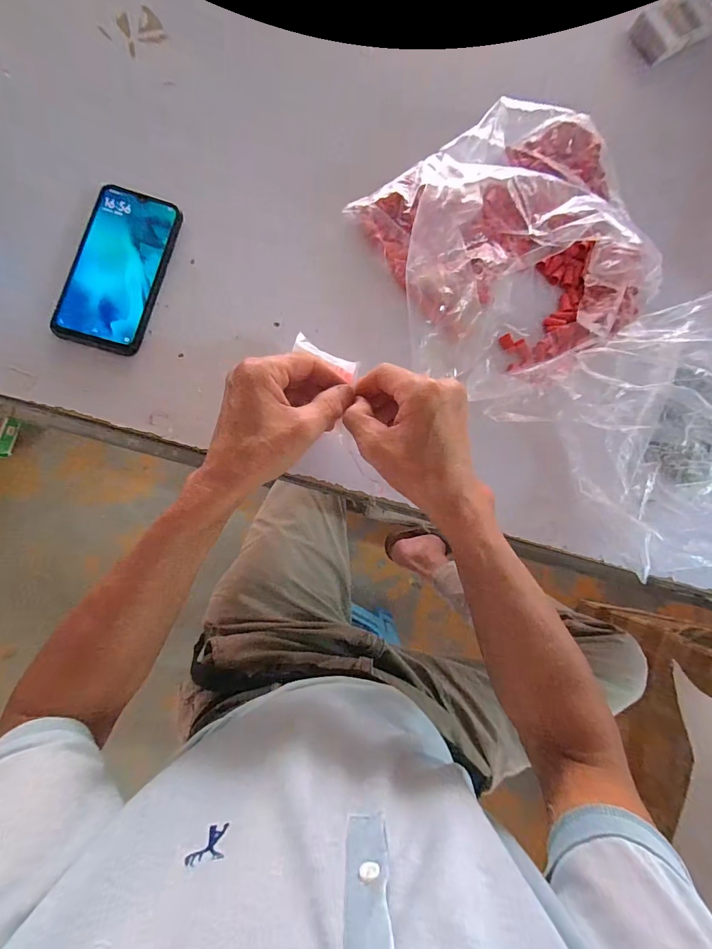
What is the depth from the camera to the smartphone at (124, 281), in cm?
37.3
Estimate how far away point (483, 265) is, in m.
0.359
